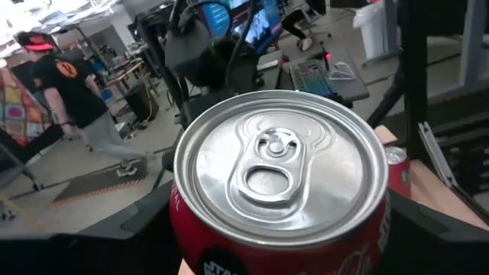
Question: Find: distance between gripper tips and the red can at (x=278, y=191).
A: 1.2 inches
B: 3.1 inches
C: 0.7 inches
D: 1.9 inches
Answer: D: 1.9 inches

